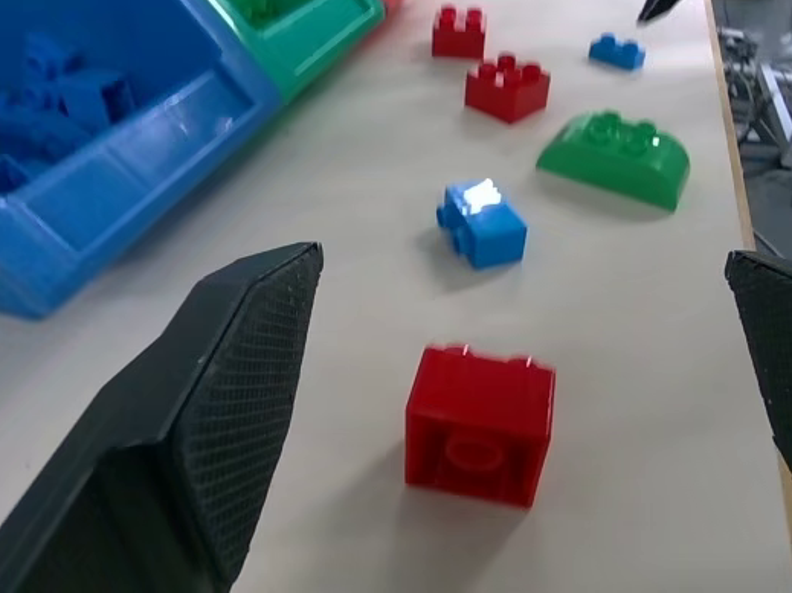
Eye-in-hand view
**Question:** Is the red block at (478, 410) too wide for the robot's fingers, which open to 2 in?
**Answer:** no

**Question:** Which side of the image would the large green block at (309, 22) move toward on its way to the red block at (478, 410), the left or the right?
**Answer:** right

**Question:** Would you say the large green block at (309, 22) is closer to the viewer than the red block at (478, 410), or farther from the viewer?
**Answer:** farther

